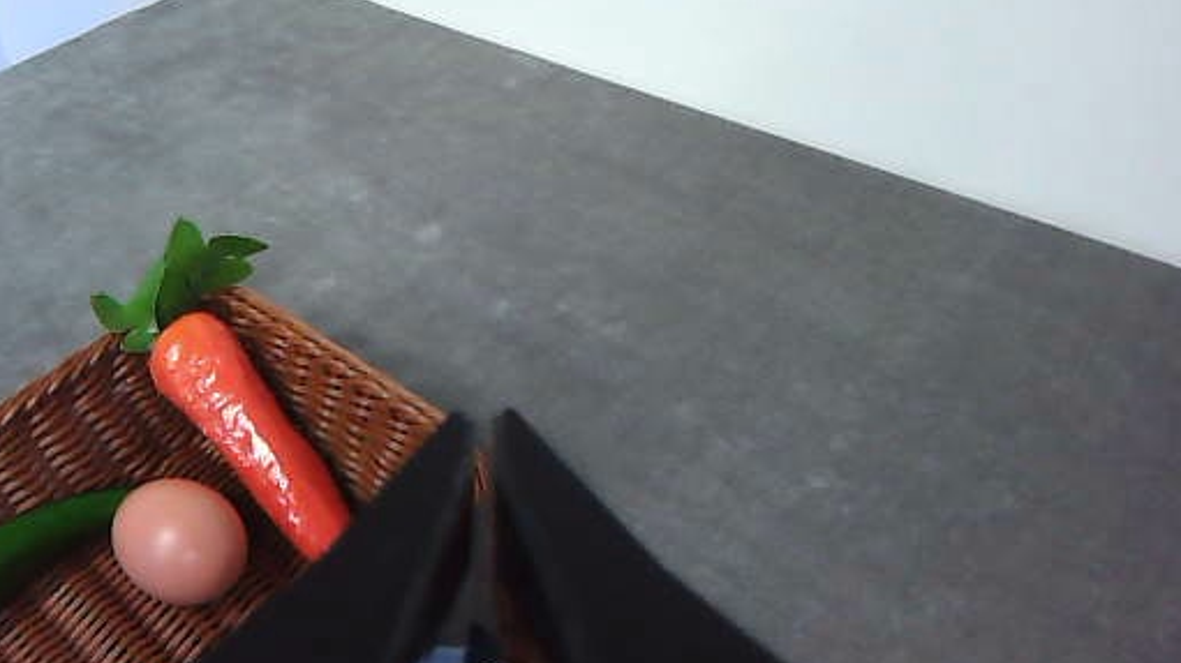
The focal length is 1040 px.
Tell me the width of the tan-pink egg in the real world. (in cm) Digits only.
5.1

